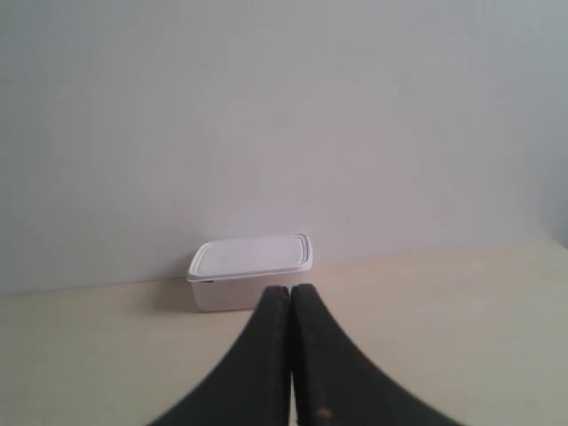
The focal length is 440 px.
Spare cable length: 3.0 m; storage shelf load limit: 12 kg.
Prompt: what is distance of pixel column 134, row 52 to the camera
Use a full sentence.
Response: The camera sees pixel column 134, row 52 at a depth of 65 cm.

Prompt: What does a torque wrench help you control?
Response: It helps you control how tightly a bolt or nut is fastened.

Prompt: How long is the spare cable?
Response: The spare cable is 3.0 m long.

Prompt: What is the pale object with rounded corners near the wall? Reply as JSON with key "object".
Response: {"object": "container"}

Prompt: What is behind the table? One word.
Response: Wall

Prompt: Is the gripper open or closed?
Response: It looks closed.

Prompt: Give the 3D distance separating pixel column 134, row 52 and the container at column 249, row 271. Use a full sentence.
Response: The direct distance between pixel column 134, row 52 and the container at column 249, row 271 works out to 36 cm.

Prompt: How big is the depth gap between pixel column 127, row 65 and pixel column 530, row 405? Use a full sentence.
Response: How much farther pixel column 127, row 65 is than pixel column 530, row 405 from the camera: 23 cm.

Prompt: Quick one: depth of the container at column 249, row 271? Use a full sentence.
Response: The distance between the lens and the container at column 249, row 271 is 63 cm.

